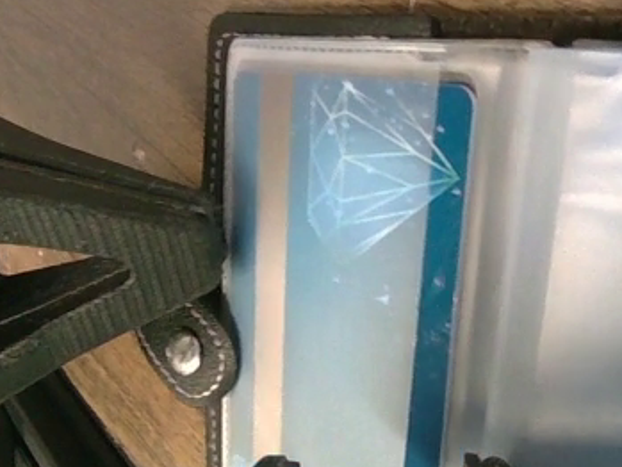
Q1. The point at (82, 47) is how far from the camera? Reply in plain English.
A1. The z-distance from the camera to the point at (82, 47) is 190 mm.

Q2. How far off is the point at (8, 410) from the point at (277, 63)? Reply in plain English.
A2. The distance separating the point at (277, 63) and the point at (8, 410) is roughly 222 mm.

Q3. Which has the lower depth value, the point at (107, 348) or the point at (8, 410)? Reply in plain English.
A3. Between the point at (107, 348) and the point at (8, 410), the one more in the foreground is the point at (107, 348).

